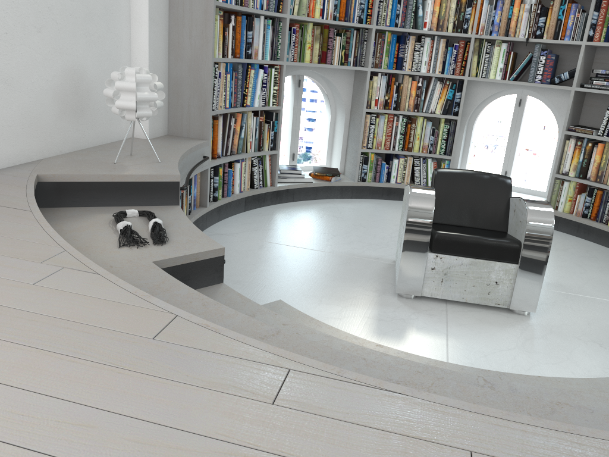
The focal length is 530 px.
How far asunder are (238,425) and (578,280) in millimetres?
3420

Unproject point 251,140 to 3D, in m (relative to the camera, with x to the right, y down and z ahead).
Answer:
(-0.45, -0.62, 4.54)

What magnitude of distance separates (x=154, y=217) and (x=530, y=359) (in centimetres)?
200

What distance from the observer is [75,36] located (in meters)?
3.02

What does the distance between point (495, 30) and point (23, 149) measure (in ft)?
13.3

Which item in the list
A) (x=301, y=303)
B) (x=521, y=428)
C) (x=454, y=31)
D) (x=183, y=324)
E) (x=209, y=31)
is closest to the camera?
(x=521, y=428)

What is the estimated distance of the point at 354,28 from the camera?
16.8ft

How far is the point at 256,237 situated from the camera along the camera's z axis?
4.01 metres

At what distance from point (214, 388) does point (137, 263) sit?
3.65 feet

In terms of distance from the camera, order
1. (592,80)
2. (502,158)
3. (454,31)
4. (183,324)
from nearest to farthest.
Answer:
1. (183,324)
2. (592,80)
3. (454,31)
4. (502,158)

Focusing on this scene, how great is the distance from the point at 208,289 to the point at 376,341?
935 millimetres

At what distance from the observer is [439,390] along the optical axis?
57.5 inches

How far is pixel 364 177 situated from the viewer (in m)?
5.30

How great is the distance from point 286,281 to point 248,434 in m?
2.31

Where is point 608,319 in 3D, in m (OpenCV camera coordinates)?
(1.83, 0.64, 3.18)

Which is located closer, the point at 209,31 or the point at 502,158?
the point at 209,31

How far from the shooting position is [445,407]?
1.11 metres

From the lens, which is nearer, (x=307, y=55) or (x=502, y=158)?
(x=307, y=55)

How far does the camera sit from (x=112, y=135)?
3510 mm

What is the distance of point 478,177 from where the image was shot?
3502mm

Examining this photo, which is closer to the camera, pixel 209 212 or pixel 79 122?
pixel 79 122

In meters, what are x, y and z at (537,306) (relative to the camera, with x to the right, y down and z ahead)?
(1.44, 0.58, 3.26)

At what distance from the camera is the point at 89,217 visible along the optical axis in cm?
257
